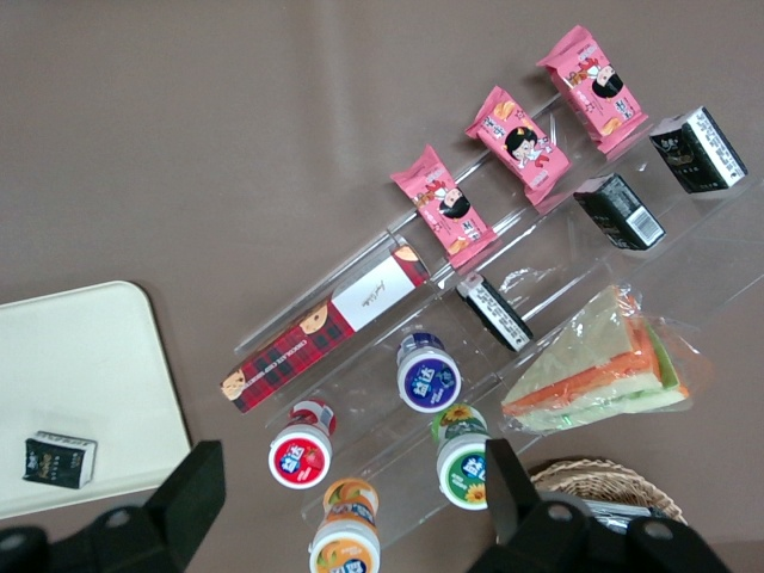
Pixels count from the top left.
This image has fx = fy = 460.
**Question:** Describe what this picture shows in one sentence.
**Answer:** A robot's black gripper is above a brown surface where packaged snacks, small bottles, little black boxes and a wrapped sandwich are set out on and around a clear tiered stand, with a white tray holding another small black box at the left.

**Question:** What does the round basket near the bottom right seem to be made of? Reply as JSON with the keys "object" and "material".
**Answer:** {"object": "round basket", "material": "woven wicker or a similar fibre"}

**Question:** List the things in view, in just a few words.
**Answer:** Pink snack packets, black boxes, plaid box, white-capped bottles, wrapped sandwich, clear stand, white tray, basket, black gripper

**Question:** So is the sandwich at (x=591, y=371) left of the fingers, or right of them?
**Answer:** right

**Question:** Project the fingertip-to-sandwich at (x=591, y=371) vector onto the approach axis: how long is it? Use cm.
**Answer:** 18.7

